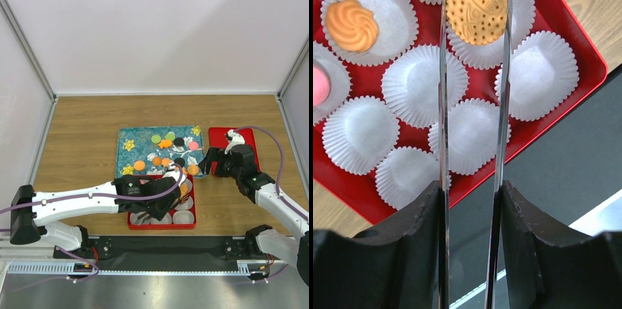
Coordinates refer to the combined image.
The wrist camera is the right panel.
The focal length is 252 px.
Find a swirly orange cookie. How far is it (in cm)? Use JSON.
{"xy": [351, 26], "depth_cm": 21.5}
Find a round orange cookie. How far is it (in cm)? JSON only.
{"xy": [475, 24], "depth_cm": 18.1}
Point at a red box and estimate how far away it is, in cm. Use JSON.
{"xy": [581, 45], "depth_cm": 20.5}
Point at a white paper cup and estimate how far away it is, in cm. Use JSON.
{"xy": [488, 55], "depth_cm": 23.2}
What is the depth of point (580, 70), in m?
0.230
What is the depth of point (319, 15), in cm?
21.3
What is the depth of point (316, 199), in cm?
29.9
